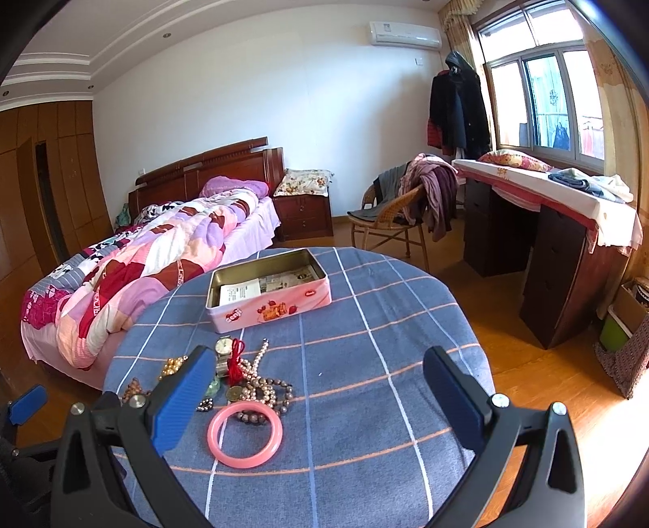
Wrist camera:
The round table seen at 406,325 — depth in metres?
0.32
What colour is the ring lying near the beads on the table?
The ring is pink.
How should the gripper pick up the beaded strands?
Pinch them gently and lift slowly so the strands don't snag or snap.
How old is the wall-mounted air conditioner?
Can't tell from the photo.
